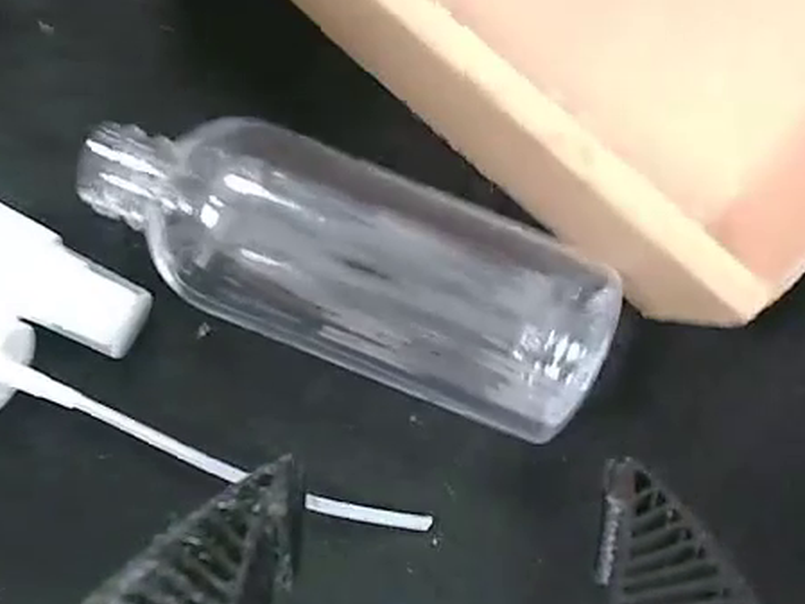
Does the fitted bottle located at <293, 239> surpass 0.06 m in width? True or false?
false
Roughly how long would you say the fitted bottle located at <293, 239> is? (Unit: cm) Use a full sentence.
The longest measurement of the fitted bottle located at <293, 239> is around 11.1 cm.
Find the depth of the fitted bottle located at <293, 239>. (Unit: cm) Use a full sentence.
The fitted bottle located at <293, 239> has a depth from the camera of 15.9 cm.
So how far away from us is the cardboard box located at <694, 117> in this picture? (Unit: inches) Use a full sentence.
The camera sees the cardboard box located at <694, 117> at a depth of 7.3 in.
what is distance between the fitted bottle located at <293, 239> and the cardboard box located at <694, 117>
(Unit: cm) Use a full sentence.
From the fitted bottle located at <293, 239> to the cardboard box located at <694, 117> it is 9.9 cm.
